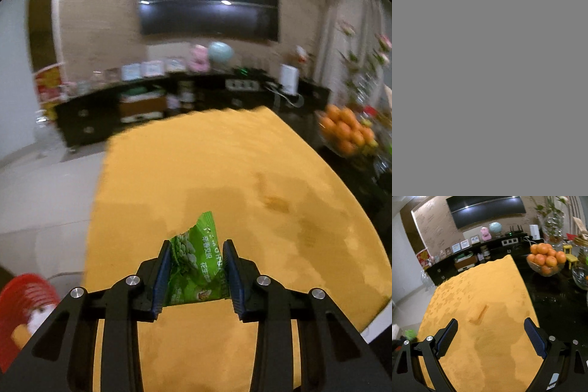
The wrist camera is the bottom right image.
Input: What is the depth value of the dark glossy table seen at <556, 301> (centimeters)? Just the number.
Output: 25.1
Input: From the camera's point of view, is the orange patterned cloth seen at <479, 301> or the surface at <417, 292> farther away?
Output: surface at <417, 292>
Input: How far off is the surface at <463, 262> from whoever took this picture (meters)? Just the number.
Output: 1.356
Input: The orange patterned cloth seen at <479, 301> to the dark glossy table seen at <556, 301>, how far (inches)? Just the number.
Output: 11.1
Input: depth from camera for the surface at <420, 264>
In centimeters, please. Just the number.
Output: 159.0
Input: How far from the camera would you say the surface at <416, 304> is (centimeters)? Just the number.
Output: 145.9
